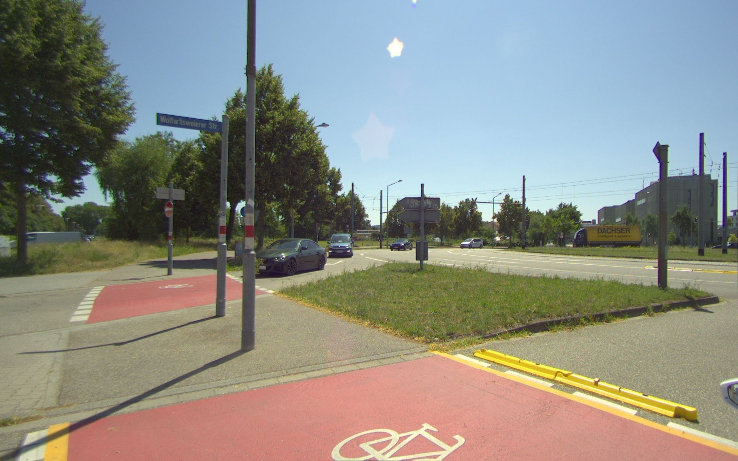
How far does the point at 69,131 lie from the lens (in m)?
15.5

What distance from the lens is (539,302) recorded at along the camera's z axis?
22.8 ft

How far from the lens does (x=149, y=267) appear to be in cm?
1596

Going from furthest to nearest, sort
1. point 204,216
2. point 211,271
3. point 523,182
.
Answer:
1. point 523,182
2. point 204,216
3. point 211,271

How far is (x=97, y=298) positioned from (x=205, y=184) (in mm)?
16562

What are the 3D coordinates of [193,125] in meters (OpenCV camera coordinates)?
(-3.20, -1.85, 6.78)

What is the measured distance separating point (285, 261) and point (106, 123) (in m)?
10.4

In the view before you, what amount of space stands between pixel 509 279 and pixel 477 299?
415 cm

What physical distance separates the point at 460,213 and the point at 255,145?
57128 millimetres

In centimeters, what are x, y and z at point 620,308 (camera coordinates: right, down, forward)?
(472, 138, 719)

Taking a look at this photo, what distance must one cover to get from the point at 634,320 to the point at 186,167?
114 ft

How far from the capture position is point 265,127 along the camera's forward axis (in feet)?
16.4

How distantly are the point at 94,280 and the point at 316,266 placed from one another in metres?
8.20

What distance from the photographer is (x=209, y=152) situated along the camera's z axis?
23.2 m

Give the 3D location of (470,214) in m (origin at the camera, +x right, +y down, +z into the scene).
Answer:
(18.79, -3.53, 72.00)

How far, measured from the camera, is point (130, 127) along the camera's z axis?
17.6 meters

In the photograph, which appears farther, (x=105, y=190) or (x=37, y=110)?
(x=105, y=190)

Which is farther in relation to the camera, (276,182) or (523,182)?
(523,182)

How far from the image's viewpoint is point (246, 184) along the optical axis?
813 inches

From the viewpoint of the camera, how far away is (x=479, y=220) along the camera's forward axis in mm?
75079

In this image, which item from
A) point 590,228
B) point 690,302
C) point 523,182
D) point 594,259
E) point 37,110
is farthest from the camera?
point 590,228

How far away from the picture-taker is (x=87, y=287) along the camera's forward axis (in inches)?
408

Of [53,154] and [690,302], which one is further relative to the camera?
[53,154]
